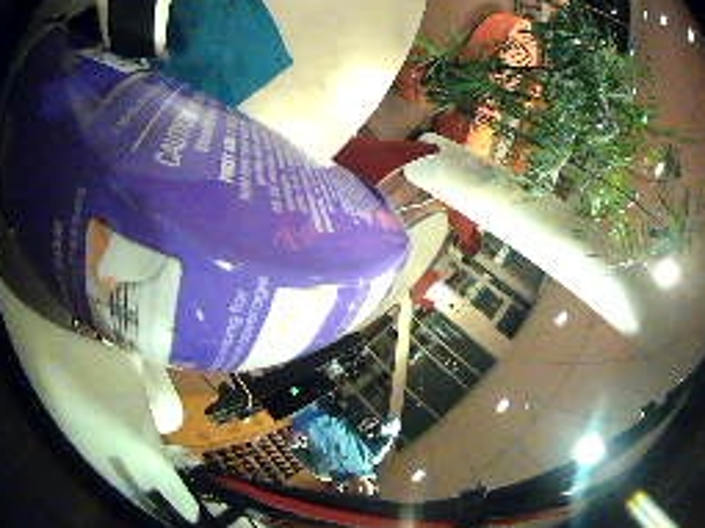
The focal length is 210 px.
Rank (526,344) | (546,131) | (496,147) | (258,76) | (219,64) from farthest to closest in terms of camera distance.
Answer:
1. (526,344)
2. (496,147)
3. (546,131)
4. (258,76)
5. (219,64)

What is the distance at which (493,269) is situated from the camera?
487.5 centimetres

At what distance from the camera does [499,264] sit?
4826 millimetres

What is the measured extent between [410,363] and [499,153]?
5315 mm

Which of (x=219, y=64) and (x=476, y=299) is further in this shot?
(x=476, y=299)

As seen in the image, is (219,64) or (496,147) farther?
(496,147)

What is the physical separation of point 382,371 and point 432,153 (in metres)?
6.28

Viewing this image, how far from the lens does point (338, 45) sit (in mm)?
199

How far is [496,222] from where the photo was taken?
4.140 ft

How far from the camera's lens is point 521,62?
57.2 centimetres

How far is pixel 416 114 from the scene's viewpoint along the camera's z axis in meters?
1.46

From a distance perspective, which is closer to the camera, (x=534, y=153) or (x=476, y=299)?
(x=534, y=153)

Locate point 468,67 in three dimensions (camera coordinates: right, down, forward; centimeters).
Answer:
(62.9, -98.6, 66.2)

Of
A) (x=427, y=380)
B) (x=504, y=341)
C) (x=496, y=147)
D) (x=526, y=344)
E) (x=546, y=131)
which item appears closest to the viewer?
(x=546, y=131)

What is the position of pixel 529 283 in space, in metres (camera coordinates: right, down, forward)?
(4.406, 0.816, 4.341)

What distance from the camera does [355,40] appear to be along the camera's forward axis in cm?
20.1

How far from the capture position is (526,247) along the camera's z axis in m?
1.15

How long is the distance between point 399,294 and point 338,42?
149.7 cm

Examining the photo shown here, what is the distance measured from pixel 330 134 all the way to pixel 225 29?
239mm

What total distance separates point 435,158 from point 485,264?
4598 millimetres

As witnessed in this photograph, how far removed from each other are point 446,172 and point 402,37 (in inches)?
54.88

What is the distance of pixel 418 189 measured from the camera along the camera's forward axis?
2445 mm

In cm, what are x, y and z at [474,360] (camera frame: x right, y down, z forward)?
(298.5, 267.5, 482.1)
